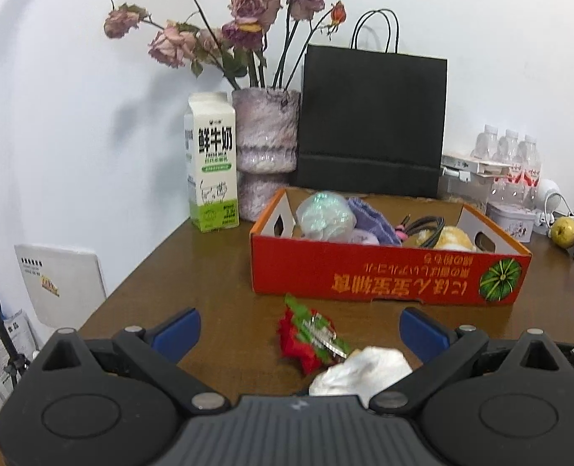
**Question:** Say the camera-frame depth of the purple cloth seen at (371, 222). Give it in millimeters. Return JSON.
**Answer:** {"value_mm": 361}

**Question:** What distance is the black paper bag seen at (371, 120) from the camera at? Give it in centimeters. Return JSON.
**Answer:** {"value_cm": 49.1}

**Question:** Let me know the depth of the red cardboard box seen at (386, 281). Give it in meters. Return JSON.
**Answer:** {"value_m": 0.312}

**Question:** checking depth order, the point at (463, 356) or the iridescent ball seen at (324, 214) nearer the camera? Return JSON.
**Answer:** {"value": "point at (463, 356)"}

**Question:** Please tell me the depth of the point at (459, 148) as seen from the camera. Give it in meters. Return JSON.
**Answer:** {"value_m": 0.591}

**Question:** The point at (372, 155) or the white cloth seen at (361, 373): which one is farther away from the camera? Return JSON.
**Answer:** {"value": "point at (372, 155)"}

